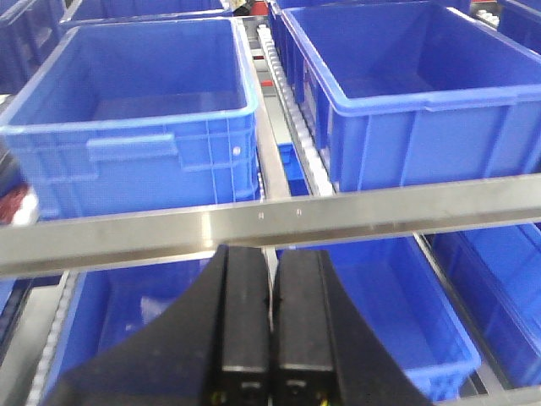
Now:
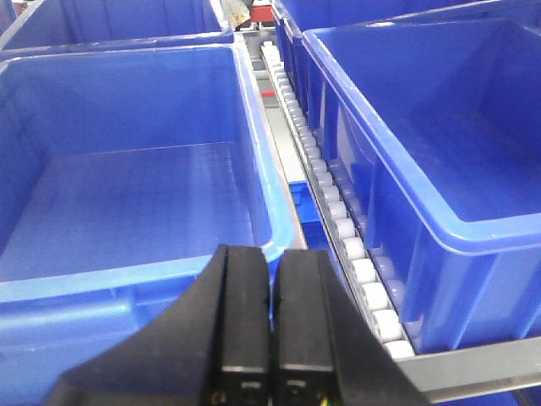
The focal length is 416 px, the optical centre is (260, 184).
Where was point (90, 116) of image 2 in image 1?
[130, 69]
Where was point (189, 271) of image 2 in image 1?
[202, 115]
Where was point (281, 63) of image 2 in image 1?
[272, 41]
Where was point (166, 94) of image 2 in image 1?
[184, 53]
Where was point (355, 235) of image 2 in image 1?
[312, 145]
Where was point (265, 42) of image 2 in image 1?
[260, 25]
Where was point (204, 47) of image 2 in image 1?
[210, 19]
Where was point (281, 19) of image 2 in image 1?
[269, 2]
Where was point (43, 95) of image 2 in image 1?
[98, 52]
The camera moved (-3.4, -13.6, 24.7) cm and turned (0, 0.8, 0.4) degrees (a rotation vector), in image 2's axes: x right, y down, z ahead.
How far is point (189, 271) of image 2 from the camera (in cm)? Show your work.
In image 1: (202, 115)
Lens distortion: small
Without the rotation = (202, 115) rotated by (0, -0.8, -0.4) degrees = (196, 115)
Disparity in y = 115 - 271 = -156 px
Pixels from centre = 115 - 184 = -69 px
Depth = (focal length · move down - pixels from centre · move ahead) / disparity = (416 · (-13.6) - (-69) · 24.7) / (-156) = (-5657.6 - (-1704.3)) / (-156) = -3953.3 / (-156) = 25.3 cm
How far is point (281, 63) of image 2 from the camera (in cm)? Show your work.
In image 1: (272, 41)
Lens distortion: small
Without the rotation = (272, 41) rotated by (0, -0.8, -0.4) degrees = (265, 41)
Disparity in y = 41 - 63 = -22 px
Pixels from centre = 41 - 184 = -143 px
Depth = (focal length · move down - pixels from centre · move ahead) / disparity = (416 · (-13.6) - (-143) · 24.7) / (-22) = (-5657.6 - (-3532.1)) / (-22) = -2125.5 / (-22) = 96.6 cm
